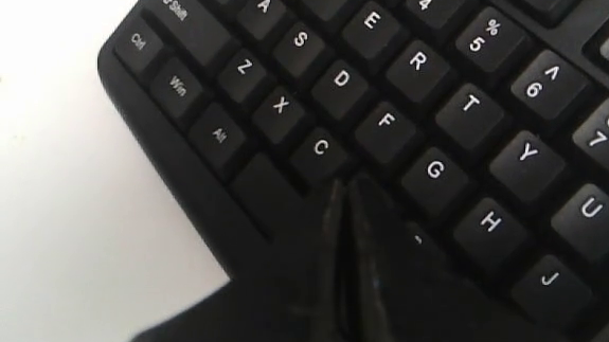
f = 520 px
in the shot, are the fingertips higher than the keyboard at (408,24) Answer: no
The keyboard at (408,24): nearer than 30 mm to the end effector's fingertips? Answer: no
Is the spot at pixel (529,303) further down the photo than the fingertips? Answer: yes
